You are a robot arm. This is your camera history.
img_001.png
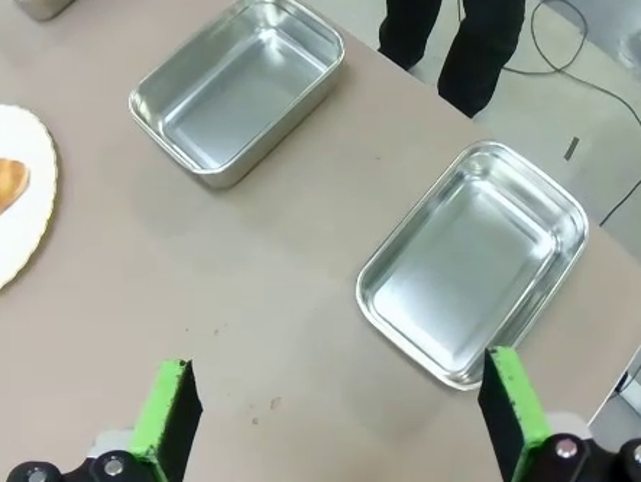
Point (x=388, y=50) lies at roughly 1.414 m from the camera.
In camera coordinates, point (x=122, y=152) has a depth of 0.487 m.
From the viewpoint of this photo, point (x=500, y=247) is 0.447 m away.
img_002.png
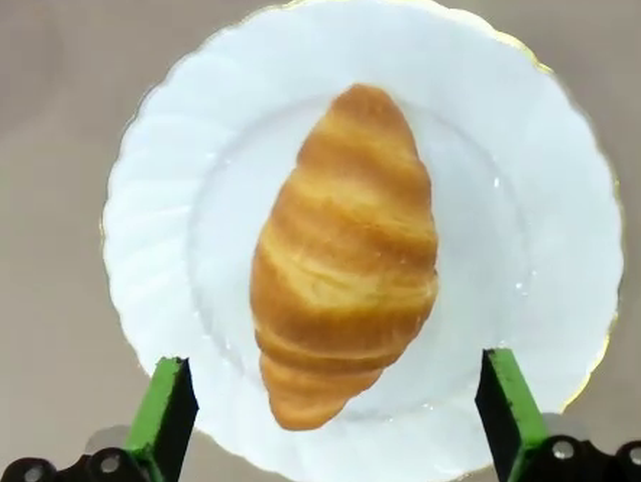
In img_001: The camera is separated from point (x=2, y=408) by 0.418 m.
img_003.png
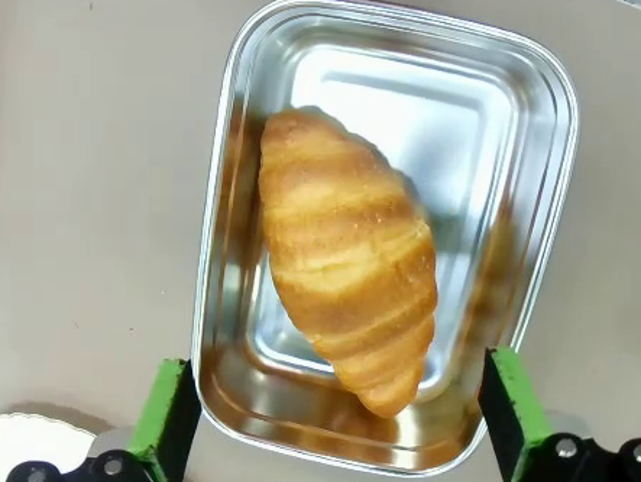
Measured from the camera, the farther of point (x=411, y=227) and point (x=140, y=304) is point (x=140, y=304).
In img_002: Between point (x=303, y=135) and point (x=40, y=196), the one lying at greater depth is point (x=40, y=196).
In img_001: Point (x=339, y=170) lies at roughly 0.473 m from the camera.
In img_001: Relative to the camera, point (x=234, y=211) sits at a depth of 0.465 m.
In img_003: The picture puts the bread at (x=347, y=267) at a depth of 0.197 m.
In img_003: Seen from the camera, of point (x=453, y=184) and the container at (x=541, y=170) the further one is point (x=453, y=184).
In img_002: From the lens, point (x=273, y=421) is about 0.240 m away.
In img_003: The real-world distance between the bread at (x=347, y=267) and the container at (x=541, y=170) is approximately 0.085 m.
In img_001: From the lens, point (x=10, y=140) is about 0.486 m away.
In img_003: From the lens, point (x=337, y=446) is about 0.223 m away.
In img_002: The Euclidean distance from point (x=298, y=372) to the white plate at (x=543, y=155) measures 0.124 m.
